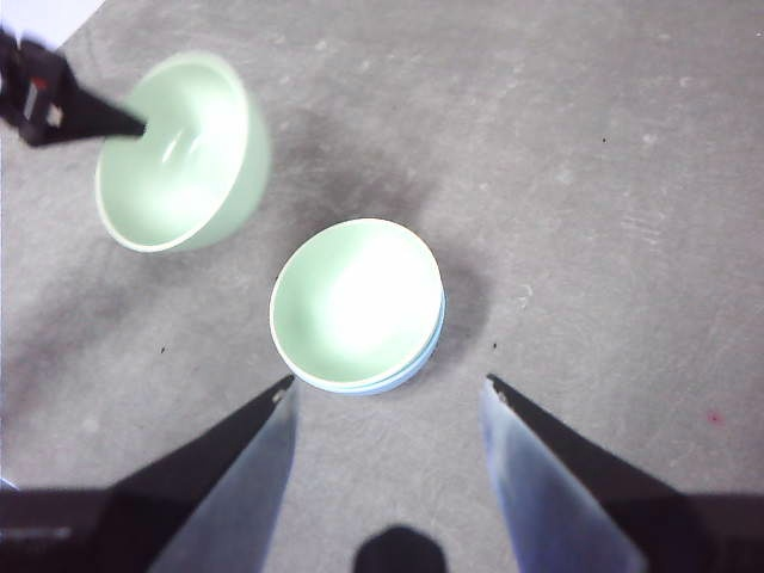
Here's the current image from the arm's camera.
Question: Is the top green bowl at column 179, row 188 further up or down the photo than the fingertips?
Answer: up

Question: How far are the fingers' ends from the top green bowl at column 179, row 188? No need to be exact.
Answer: about 0.38 metres

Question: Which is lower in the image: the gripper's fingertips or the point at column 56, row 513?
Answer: the point at column 56, row 513

